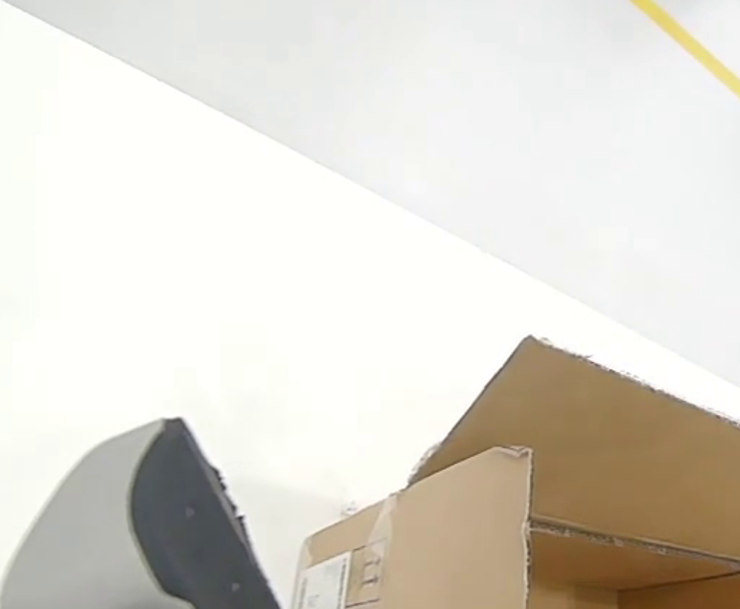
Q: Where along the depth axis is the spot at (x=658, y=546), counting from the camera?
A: about 41.7 cm
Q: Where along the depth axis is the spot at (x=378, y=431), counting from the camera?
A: about 55.5 cm
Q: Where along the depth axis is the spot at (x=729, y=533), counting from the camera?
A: about 40.9 cm
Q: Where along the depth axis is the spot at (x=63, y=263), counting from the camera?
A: about 51.7 cm
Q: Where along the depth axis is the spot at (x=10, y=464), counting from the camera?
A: about 45.1 cm
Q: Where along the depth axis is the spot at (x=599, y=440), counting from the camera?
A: about 34.1 cm
